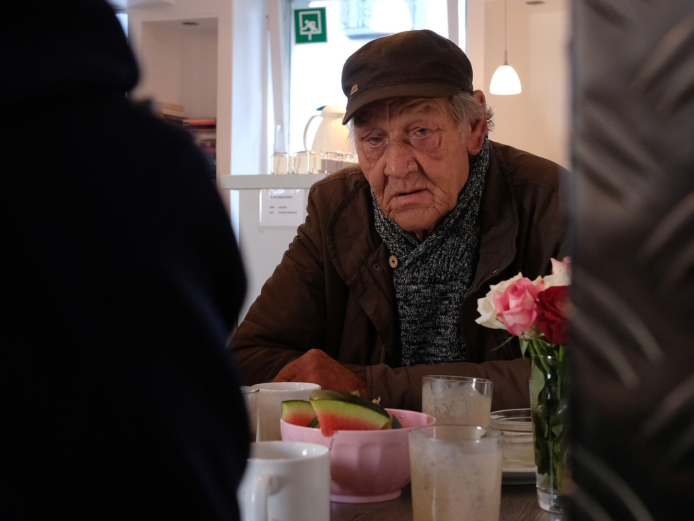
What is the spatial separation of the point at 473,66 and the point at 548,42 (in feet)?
1.83

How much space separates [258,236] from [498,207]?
4.81 ft

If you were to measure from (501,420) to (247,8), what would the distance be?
172 inches

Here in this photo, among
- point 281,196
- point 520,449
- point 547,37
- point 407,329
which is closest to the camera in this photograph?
point 520,449

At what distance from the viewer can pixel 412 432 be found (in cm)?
74

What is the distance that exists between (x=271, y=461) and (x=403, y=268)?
1.20 meters

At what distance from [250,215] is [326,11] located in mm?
2326

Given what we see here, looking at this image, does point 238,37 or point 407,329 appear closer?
point 407,329

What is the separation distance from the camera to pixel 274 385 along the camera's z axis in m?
1.09

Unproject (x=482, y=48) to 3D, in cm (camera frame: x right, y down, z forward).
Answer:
(80, -125, 431)

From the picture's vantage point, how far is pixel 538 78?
14.9ft

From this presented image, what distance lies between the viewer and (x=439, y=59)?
1742 mm

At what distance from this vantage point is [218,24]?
187 inches

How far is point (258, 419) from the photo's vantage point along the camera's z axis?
1033 millimetres

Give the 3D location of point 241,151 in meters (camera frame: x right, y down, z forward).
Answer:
(-0.70, -0.72, 4.88)

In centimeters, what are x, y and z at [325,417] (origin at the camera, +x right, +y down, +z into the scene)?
(-2, 18, 84)

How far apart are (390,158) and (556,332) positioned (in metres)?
1.09

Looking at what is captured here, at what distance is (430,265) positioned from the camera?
179cm

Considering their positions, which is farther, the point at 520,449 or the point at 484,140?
the point at 484,140

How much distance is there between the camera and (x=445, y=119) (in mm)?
1818

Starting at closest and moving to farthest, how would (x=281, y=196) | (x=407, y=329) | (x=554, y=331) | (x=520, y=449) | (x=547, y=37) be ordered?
(x=554, y=331)
(x=520, y=449)
(x=407, y=329)
(x=281, y=196)
(x=547, y=37)

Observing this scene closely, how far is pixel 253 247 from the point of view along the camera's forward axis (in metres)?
3.10
